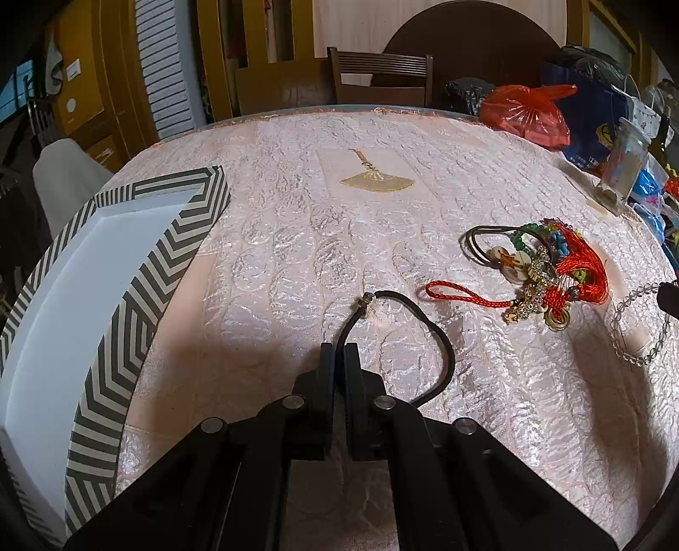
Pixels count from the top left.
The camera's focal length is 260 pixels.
In this picture, how far from the camera is the striped box at pixel x=127, y=296? Use a full sentence.
The distance between the lens and the striped box at pixel x=127, y=296 is 4.1 in.
Depth-wise, how much farther is the spot at pixel x=286, y=150 than the spot at pixel x=408, y=254? Use a full sentence.
Behind the spot at pixel x=408, y=254, at a greater camera distance, sits the spot at pixel x=286, y=150, by 5.1 in.
Estimate the distance between the camera and the pink cloth at pixel x=296, y=254. Use a full sentence.
The depth of the pink cloth at pixel x=296, y=254 is 6.9 in.
How far is the striped box at pixel x=127, y=296 to the pink cloth at pixel x=296, y=254? Use a full sentence.
In the real scene, the striped box at pixel x=127, y=296 and the pink cloth at pixel x=296, y=254 are separated by 4.4 in, point to point.
